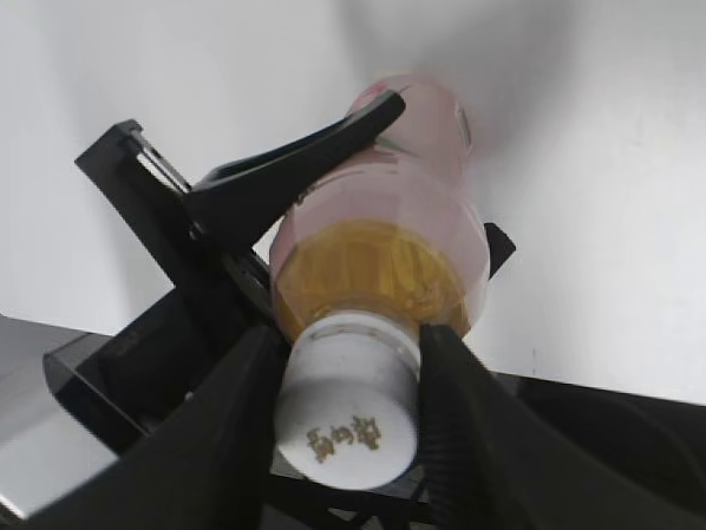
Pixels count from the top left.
> Now find how far the cap located at (347, 424) is from the bottle located at (390, 247). In cm, please. No need to be exact. Tell me briefly.
Approximately 4 cm.
> Which of these two is further from the camera: the cap located at (347, 424), the bottle located at (390, 247)? Answer in a sentence.
The more distant is the bottle.
> What's the camera's distance to the spot at (377, 125)? In cm, please. No need to be exact. Tell me briefly.
About 16 cm.
> the depth at the spot at (170, 381)? In cm, please. No need to be exact. Tell me briefly.
About 18 cm from the camera.
> Looking at this photo, is the spot at (455, 300) farther from the camera than the spot at (304, 498)? Return a boolean.
false
> need distance the spot at (170, 381) to the spot at (227, 309)
In cm, please. No need to be exact. Answer in a sentence.
My estimate is 3 cm.
> What distance is there between the spot at (499, 338) and the spot at (474, 116)? In cm, please. No need to be exact. Tell me briefly.
Around 14 cm.
